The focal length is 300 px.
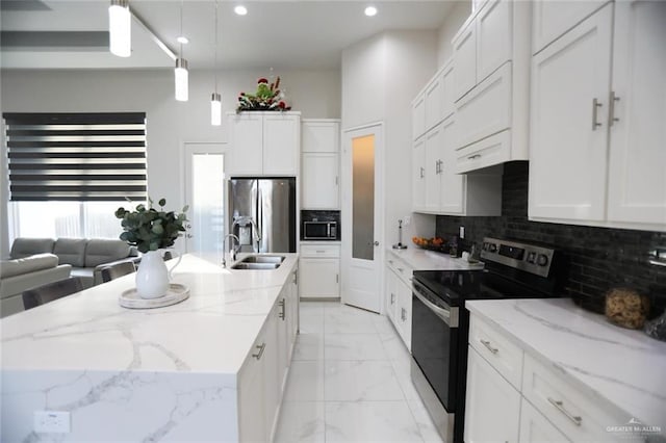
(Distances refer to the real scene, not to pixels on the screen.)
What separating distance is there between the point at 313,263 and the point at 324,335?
1270 mm

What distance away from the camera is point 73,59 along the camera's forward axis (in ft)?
14.0

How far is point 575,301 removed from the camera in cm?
157

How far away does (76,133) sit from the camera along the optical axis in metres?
5.00

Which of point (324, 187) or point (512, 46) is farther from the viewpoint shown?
point (324, 187)

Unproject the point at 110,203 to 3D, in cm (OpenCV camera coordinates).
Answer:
(-379, -31, 510)

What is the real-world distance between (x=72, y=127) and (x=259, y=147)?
11.3ft

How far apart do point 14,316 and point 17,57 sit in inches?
195

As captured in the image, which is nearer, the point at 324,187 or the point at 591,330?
the point at 591,330

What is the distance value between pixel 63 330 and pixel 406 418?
6.36 ft

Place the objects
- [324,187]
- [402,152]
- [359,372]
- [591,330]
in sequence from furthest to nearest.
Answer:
[324,187]
[402,152]
[359,372]
[591,330]

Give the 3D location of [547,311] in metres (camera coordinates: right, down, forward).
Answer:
(1.02, 0.43, 1.41)

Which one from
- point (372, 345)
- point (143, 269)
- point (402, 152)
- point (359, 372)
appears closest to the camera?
point (143, 269)

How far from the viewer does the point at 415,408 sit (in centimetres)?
206

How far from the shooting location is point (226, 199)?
4.70 meters

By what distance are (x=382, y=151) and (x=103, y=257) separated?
443 cm

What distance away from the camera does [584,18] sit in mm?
1199

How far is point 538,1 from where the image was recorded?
1482mm

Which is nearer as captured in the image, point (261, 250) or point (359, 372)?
point (359, 372)

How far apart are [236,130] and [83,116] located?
9.42 ft

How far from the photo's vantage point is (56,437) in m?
0.93

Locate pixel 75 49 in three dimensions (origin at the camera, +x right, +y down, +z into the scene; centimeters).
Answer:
(-344, -230, 399)

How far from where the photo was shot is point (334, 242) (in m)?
4.30
